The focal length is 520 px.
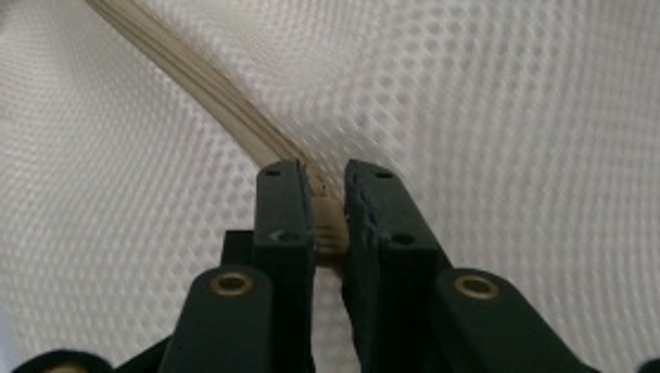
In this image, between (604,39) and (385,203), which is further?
(604,39)

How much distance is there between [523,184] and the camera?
109mm

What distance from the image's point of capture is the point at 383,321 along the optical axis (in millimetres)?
77

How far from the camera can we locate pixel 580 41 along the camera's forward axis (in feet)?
0.36

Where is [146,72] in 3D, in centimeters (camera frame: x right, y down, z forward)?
(-6.2, -3.9, 16.7)

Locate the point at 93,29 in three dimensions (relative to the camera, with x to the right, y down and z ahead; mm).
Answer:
(-89, -59, 184)

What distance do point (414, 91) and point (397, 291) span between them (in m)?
0.05

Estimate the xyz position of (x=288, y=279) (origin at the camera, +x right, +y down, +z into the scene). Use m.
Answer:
(-0.006, 0.013, 0.075)

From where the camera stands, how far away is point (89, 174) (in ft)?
0.55

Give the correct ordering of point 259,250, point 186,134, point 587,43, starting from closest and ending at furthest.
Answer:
1. point 259,250
2. point 587,43
3. point 186,134

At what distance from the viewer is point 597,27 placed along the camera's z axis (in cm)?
11.1

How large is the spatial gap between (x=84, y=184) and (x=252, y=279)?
12.0 cm

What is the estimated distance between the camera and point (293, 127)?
12.4 centimetres

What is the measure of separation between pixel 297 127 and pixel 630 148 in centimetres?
7.2

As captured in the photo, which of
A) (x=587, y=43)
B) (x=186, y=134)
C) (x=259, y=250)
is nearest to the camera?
(x=259, y=250)

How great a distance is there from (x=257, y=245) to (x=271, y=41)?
101 millimetres

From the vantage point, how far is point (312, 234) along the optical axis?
79 millimetres

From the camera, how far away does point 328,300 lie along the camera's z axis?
0.10 m

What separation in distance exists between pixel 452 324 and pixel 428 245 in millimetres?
12

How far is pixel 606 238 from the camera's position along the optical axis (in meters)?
0.11

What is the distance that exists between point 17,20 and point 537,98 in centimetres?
21.1

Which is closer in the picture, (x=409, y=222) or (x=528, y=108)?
(x=409, y=222)
